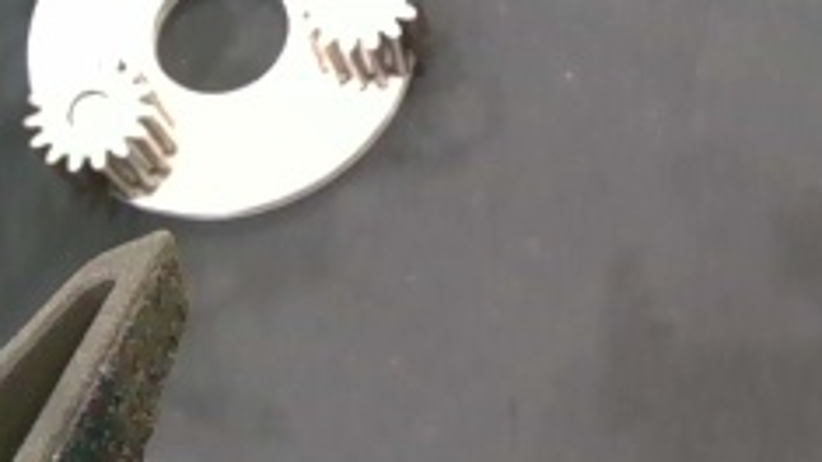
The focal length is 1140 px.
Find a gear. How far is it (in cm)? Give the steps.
Location: (106, 124)
Edges: (50, 161), (168, 118)
Apparent size = √((168 − 50)² + (161 − 118)²) = 126 px
True size ≈ 3.9 cm
Distance from the camera = focal length × true size ÷ apparent size = 1140 × 3.9 ÷ 126 = 35.3 cm
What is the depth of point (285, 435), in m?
0.36
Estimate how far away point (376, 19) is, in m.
0.38
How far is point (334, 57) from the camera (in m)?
0.38
